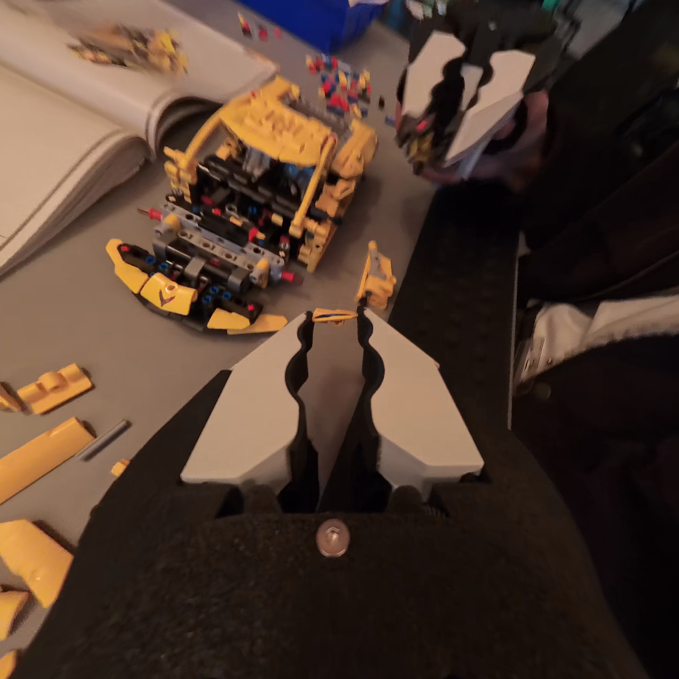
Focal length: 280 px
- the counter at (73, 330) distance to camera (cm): 16
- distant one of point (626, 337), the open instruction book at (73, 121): point (626, 337)
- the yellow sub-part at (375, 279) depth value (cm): 23
